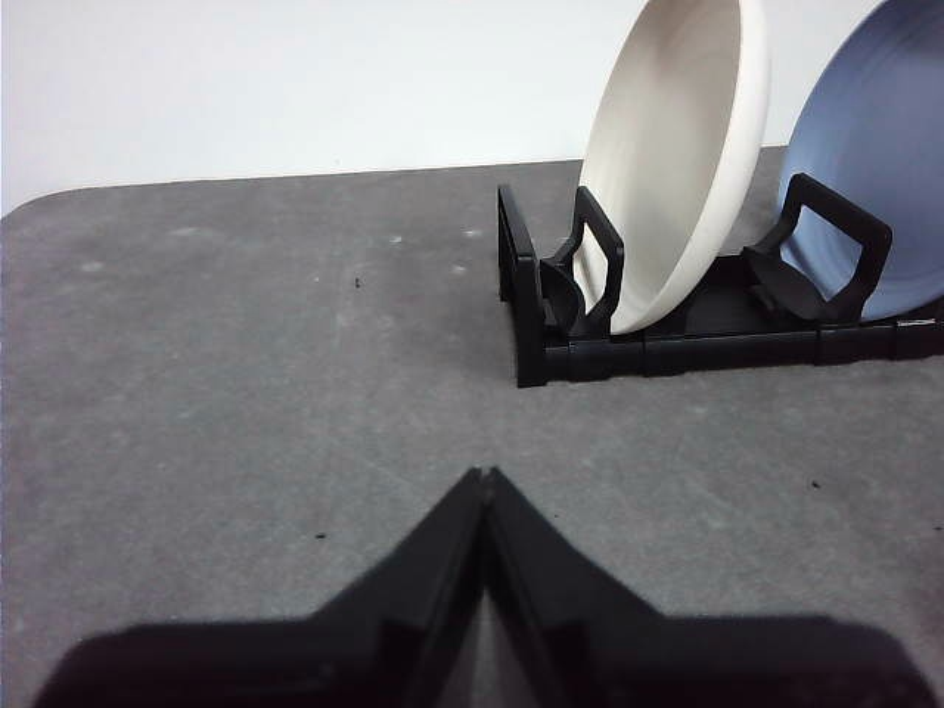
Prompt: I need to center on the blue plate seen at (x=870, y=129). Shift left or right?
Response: right

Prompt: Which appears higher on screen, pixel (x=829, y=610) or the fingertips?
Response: the fingertips

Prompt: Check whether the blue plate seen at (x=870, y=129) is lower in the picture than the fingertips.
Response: no

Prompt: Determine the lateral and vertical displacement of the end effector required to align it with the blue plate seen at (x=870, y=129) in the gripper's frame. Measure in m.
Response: right by 0.245 metres, up by 0.056 metres

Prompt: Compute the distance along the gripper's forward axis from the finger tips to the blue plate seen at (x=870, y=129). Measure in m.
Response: around 0.346 metres

